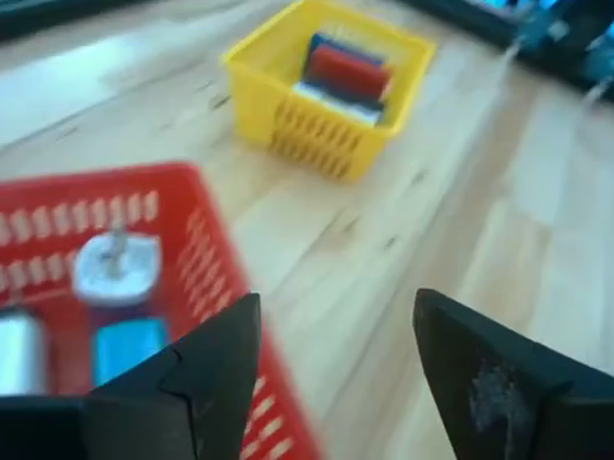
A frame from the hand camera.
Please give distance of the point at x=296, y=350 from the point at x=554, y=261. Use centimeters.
20.0 cm
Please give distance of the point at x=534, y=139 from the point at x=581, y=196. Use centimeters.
7.4 cm
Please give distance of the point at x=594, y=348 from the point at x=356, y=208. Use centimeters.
16.4 cm
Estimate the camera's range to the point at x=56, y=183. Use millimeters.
156 mm
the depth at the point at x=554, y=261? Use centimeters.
28.5 cm
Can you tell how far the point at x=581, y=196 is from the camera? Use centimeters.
34.8 cm
